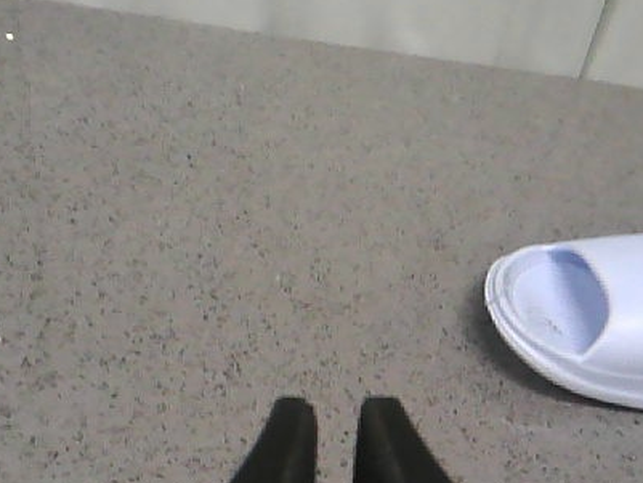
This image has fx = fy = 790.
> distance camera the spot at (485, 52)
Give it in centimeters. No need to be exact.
roughly 61 cm
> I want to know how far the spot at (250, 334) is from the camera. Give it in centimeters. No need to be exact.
roughly 36 cm
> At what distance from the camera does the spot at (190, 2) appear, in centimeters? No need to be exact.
roughly 58 cm
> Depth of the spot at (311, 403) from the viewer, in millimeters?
roughly 338 mm
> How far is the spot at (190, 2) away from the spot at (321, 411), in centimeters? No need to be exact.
roughly 36 cm
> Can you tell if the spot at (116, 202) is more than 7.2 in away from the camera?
yes
